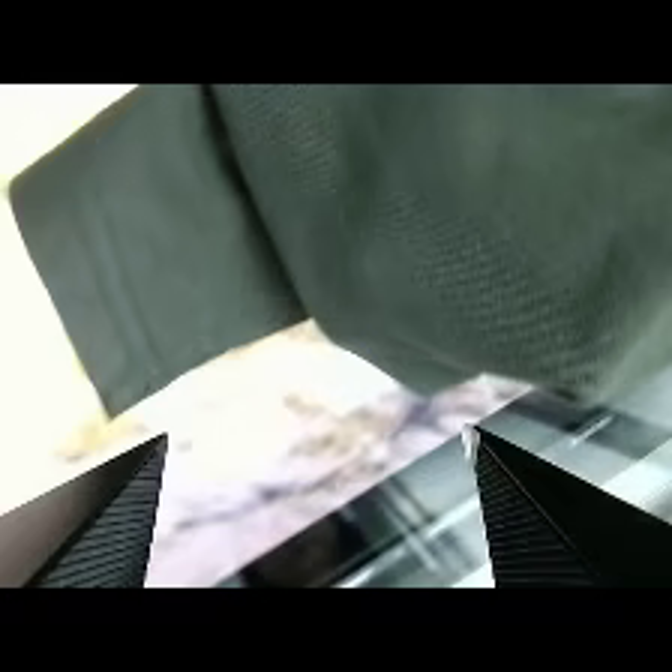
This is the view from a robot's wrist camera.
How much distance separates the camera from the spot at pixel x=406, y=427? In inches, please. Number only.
12.8
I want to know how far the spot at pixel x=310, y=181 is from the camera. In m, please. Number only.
0.237
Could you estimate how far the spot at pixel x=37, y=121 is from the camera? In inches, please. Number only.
7.6
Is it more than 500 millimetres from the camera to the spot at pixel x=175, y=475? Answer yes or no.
no
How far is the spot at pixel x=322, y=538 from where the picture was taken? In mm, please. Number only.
336
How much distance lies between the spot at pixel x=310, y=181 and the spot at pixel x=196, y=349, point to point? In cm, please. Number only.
6.9
